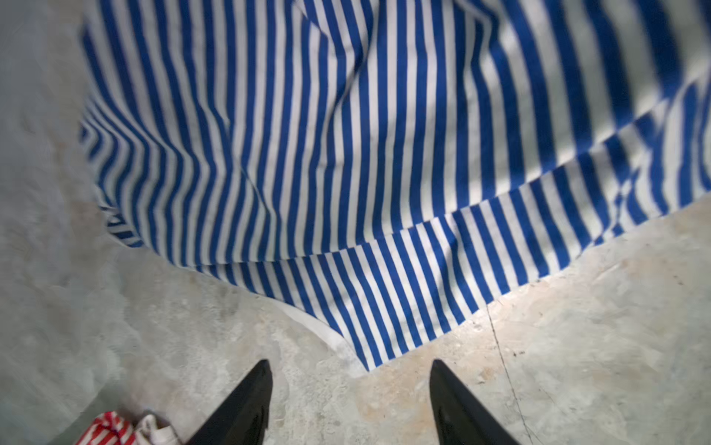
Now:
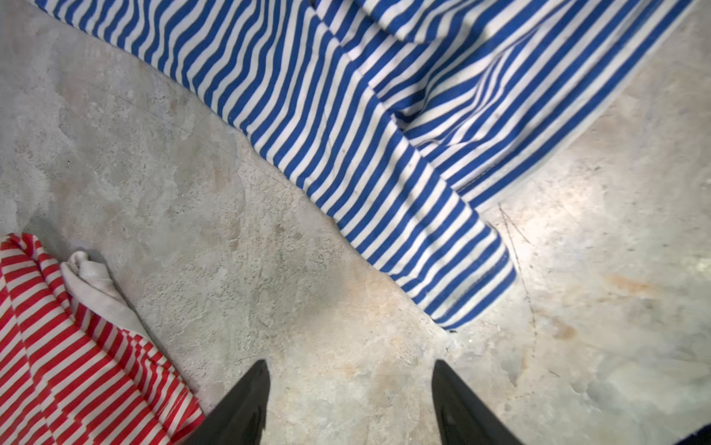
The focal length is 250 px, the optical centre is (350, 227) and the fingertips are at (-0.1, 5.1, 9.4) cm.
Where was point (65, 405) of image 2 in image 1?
out of view
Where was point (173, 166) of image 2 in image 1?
[225, 359]
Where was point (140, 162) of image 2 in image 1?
[196, 354]
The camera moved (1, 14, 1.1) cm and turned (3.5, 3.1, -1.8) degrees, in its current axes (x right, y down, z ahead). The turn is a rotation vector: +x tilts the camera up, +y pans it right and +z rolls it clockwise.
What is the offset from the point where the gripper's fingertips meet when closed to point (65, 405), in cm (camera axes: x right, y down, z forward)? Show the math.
Match in image 1: out of view, so can't triangulate
Estimated depth ≈ 16.2 cm
Right of the camera ≈ -18.7 cm
Down from the camera ≈ 10.8 cm
Offset = (right, down, depth) − fingertips = (-18.7, 10.8, 16.2) − (-0.1, 5.1, 9.4) = (-18.6, 5.7, 6.8) cm
Between the fingers? no
